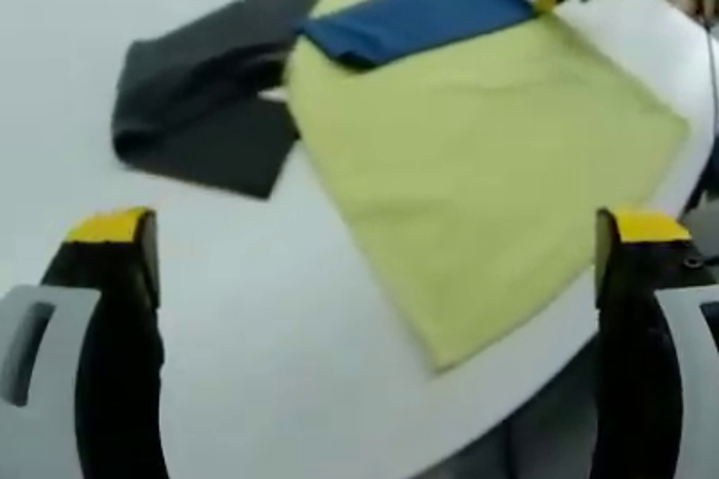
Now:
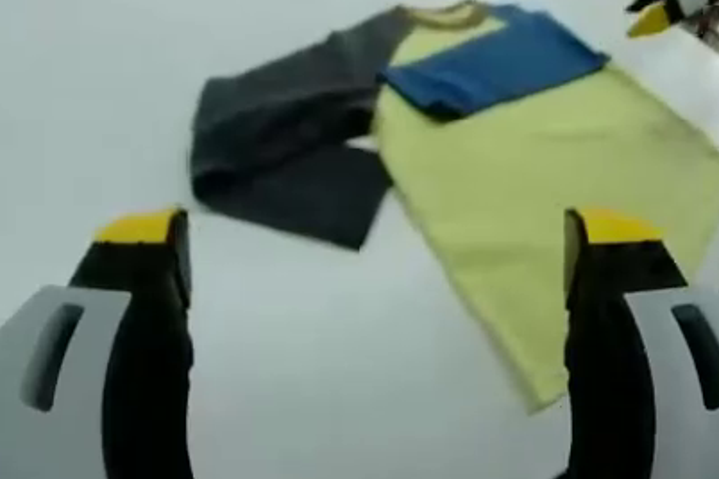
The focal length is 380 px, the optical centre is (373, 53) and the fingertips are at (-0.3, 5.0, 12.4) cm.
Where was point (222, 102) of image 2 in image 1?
[143, 63]
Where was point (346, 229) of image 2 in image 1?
[254, 180]
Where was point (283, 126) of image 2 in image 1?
[198, 82]
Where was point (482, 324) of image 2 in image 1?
[380, 279]
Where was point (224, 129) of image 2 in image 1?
[143, 88]
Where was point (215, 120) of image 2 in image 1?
[136, 81]
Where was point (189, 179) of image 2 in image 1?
[111, 139]
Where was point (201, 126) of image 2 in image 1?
[123, 87]
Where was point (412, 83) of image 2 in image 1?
[327, 34]
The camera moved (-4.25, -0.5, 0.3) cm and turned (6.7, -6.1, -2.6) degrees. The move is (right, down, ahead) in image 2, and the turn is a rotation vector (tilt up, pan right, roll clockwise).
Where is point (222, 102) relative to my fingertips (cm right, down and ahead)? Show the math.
Same point in image 1: (143, 63)
Lens distortion: too large to triangulate
Estimated depth: about 30.7 cm
Right of the camera: about -13.0 cm
Down from the camera: about 4.2 cm
Offset = (right, down, depth) - fingertips = (-13.0, 4.2, 30.7) - (-0.3, 5.0, 12.4) = (-12.7, -0.8, 18.3) cm
Would closing now pinch that exact spot? no
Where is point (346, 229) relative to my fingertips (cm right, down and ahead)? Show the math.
Same point in image 1: (254, 180)
Lens distortion: too large to triangulate
Estimated depth: about 23.0 cm
Right of the camera: about -1.8 cm
Down from the camera: about 11.5 cm
Offset = (right, down, depth) - fingertips = (-1.8, 11.5, 23.0) - (-0.3, 5.0, 12.4) = (-1.5, 6.5, 10.6) cm
Would closing now pinch that exact spot? no
